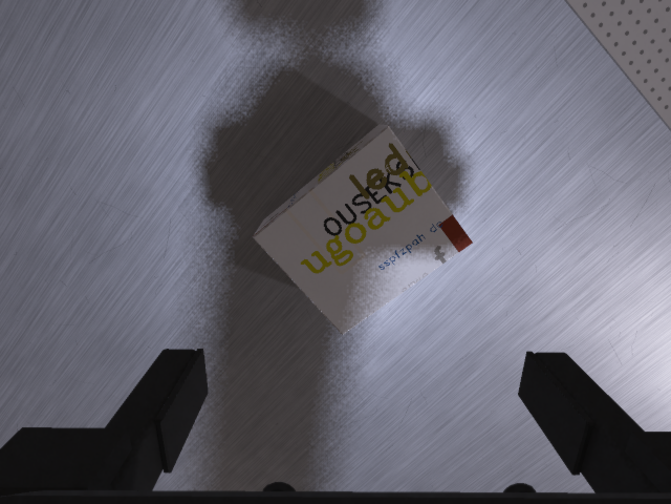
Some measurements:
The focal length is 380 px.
How big a vertical shift, in the gripper's own frame, aims the gripper at pixel (615, 132)? Measure in centimetres. Round it. Write numbers in words.
=> up by six centimetres
From the wrist camera, does pixel (188, 474) show up left or right of the gripper?
=> left
fingertips to the box at (362, 230) under 6.2 centimetres? Write 1 for yes and 0 for no.
=> 0
For pixel (615, 132), what's the left/right correction for the gripper? Measure in centimetres. Round it. Write numbers in words.
=> right by fifteen centimetres
Is pixel (80, 328) to the gripper's left or to its right?
=> left
After a 30 centimetres push forward along its pointing axis, is the end effector still shy of pixel (615, 132)? Write 1 for yes and 0 for no.
=> 0
From the hand camera, give pixel (188, 474)'s vertical offset from the gripper centerline. Measure in centimetres. Round it. Write numbers in words.
=> down by nineteen centimetres
